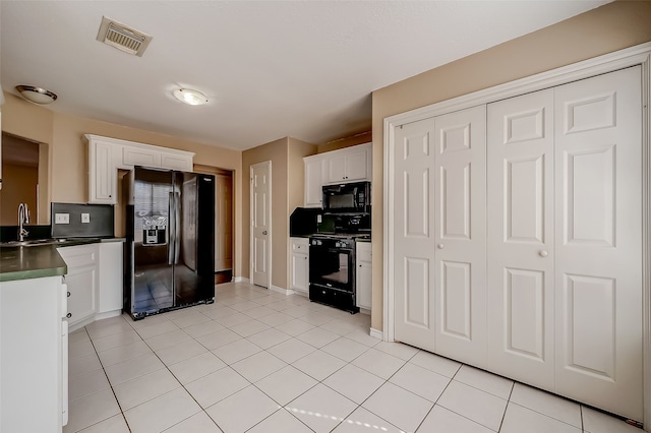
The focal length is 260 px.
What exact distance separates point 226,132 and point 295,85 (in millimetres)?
1833

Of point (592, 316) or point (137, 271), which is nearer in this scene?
point (592, 316)

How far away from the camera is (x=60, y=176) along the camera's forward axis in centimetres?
313

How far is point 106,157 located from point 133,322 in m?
2.08

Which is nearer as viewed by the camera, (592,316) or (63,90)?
(592,316)

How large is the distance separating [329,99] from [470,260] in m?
2.12

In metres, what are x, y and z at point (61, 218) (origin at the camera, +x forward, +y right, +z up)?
(3.12, -3.17, -0.02)

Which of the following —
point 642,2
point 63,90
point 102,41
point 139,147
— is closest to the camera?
point 642,2

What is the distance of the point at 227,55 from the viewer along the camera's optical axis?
2062 millimetres

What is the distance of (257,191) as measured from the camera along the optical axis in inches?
184

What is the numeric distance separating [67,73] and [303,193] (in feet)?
9.71

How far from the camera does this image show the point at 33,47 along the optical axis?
1.95m

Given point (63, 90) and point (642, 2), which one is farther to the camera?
point (63, 90)

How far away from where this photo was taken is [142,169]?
3.09 metres

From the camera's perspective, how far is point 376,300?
2635mm

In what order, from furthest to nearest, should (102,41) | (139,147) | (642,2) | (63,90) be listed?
1. (139,147)
2. (63,90)
3. (102,41)
4. (642,2)

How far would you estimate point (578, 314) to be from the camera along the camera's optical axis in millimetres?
1663

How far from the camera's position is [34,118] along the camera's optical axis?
289cm

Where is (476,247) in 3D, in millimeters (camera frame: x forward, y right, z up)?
(2041, 1185, -243)

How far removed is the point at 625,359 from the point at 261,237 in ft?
13.9

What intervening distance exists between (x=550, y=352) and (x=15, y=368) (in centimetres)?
293

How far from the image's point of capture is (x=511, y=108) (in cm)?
190

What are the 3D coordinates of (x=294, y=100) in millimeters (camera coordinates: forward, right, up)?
(2861, -341, 1281)
